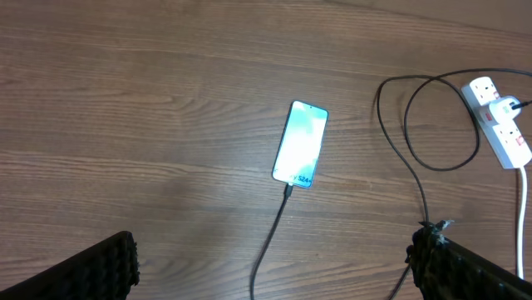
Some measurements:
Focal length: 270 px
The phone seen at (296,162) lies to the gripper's right.
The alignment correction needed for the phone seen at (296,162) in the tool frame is 55 mm to the right and 170 mm down.
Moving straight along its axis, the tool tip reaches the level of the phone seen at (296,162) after 374 mm.
